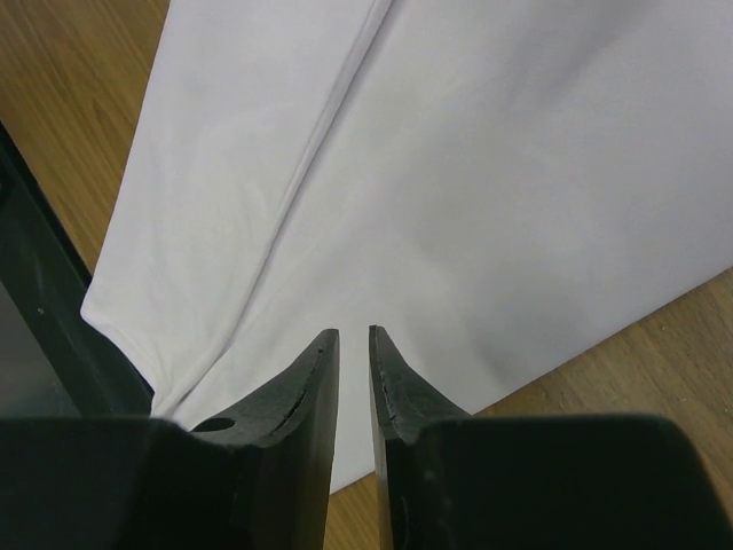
**Question:** Tell me: point column 698, row 366 or point column 354, row 377, which is nearer the camera?
**Answer:** That's point column 698, row 366.

**Question:** I need to know which of point column 21, row 81 and point column 569, row 531 is farther from the camera.
**Answer:** Point column 21, row 81 lies farther out.

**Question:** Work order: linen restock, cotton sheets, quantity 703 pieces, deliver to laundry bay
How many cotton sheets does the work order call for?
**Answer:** The work order calls for 703 pieces.

**Question:** what is distance of point column 323, row 291 to the camera
**Answer:** 8.6 inches from the camera.

**Question:** From where this photo was taken, how far away is the white cloth at pixel column 458, row 172?
**Answer:** Depth: 6.6 inches.

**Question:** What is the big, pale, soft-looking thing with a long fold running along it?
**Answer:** A white cloth

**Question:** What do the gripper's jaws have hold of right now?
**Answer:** The gripper doesn't appear to be holding anything; its jaws are open with an empty gap between them.

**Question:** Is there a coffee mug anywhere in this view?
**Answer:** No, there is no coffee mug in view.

